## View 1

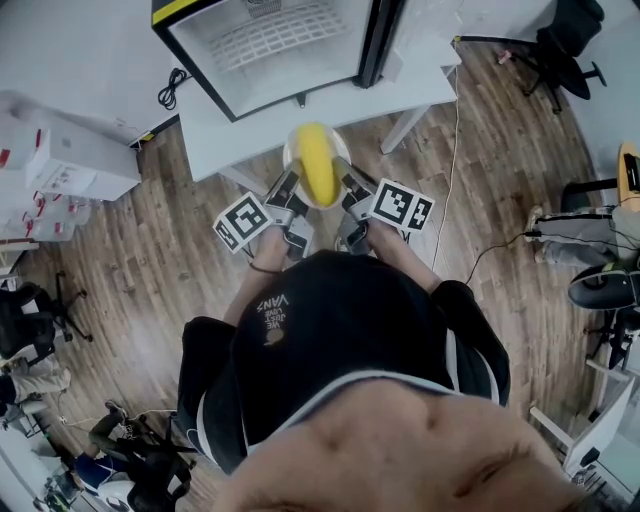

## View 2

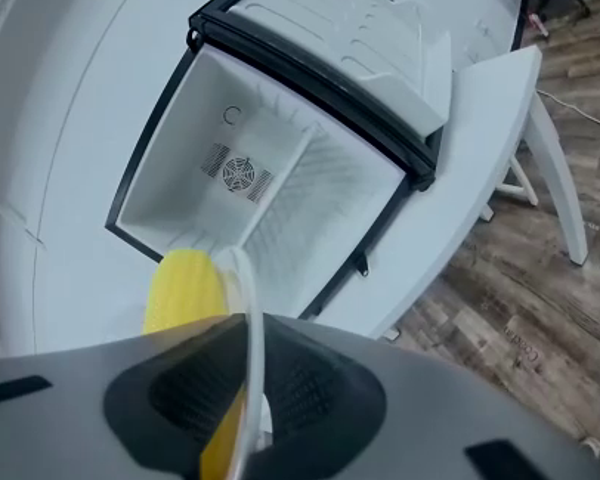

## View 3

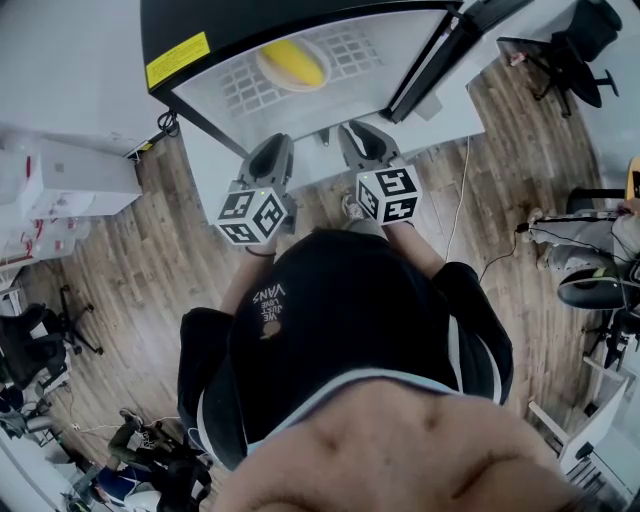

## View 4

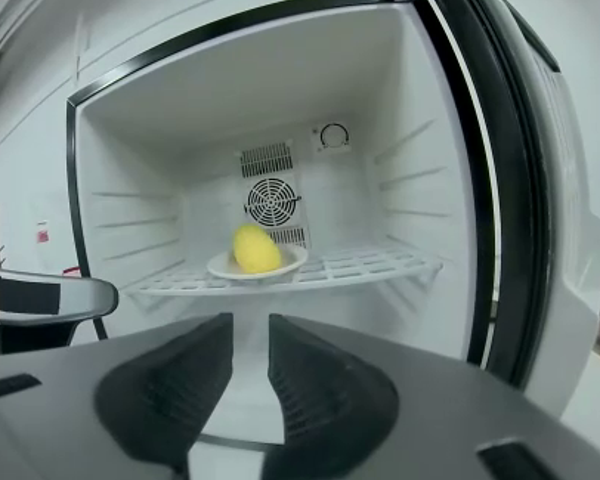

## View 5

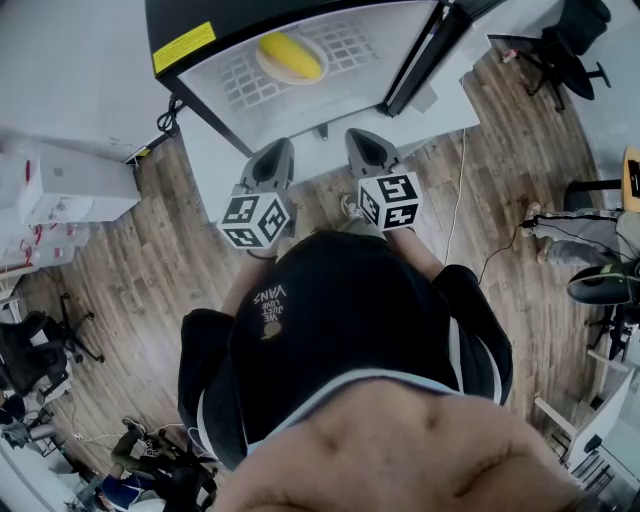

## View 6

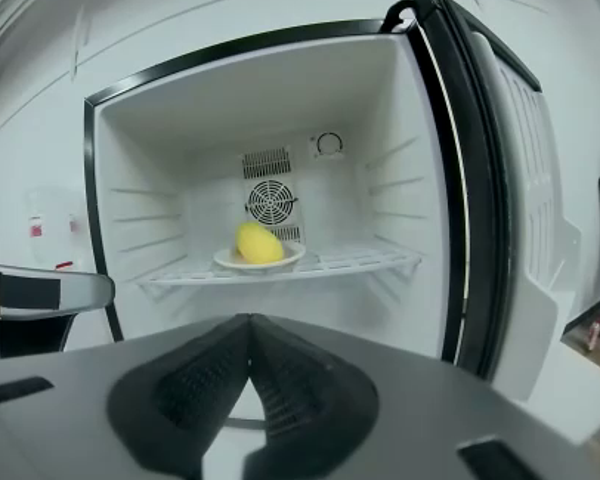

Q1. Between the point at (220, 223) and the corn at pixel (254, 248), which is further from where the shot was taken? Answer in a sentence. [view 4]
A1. That would be the point at (220, 223).

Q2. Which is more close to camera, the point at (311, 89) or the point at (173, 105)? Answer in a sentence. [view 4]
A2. The point at (173, 105) is nearer the lens.

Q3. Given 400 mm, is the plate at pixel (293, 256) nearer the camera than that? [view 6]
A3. yes

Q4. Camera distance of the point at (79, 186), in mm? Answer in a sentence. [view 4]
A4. The camera is 169 mm from the point at (79, 186).

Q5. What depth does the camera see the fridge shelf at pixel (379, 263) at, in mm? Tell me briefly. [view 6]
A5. About 257 mm.

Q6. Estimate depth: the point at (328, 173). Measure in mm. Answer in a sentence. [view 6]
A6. I'd estimate 397 mm.

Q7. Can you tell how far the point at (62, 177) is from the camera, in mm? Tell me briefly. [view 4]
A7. Approximately 729 mm.

